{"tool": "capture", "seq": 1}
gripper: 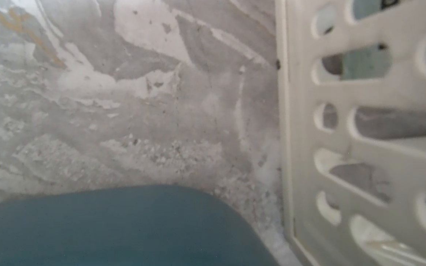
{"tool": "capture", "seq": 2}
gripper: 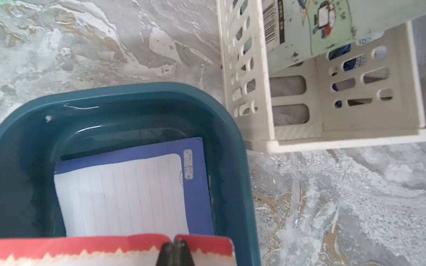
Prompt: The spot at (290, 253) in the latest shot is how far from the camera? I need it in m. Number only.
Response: 0.233

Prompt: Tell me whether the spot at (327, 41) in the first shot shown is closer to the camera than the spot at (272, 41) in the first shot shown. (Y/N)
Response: Y.

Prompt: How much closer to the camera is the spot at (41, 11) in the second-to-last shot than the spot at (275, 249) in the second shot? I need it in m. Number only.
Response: 0.149

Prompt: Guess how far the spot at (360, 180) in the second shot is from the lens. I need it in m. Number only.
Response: 0.245

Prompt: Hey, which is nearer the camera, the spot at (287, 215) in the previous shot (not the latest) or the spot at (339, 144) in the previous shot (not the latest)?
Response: spot at (339, 144) in the previous shot (not the latest)

